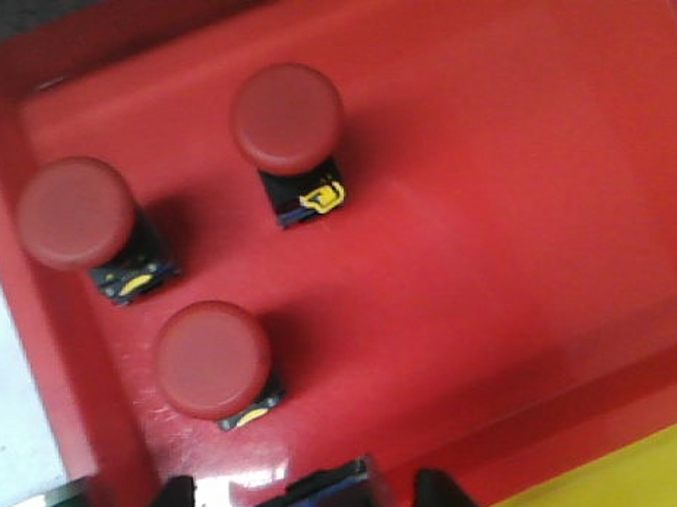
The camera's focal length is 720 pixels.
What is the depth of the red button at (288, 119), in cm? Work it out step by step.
True size ≈ 3.6 cm
Edge pixels: (288, 65), (288, 174)
Size in pixels = 174 - 65 = 109 px
Distance from the camera = focal length * true size / size in pixels = 720 * 3.6 / 109 = 23.8 cm
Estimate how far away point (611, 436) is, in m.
0.266
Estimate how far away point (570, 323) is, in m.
0.300
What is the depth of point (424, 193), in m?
0.309
